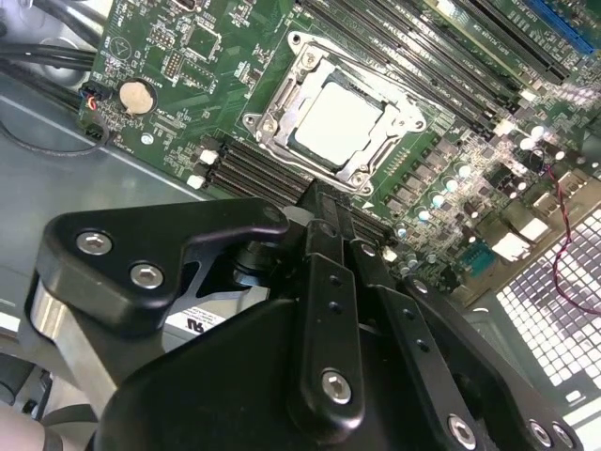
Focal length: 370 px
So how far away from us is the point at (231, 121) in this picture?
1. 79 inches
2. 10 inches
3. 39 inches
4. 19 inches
2. 10 inches
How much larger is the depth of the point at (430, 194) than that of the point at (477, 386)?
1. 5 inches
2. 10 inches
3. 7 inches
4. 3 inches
3. 7 inches
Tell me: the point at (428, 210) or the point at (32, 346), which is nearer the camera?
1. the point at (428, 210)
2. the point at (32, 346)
2. the point at (32, 346)
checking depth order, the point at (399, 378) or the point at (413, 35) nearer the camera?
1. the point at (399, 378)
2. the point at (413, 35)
1. the point at (399, 378)
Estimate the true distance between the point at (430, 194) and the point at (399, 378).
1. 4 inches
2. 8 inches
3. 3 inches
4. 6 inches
2. 8 inches
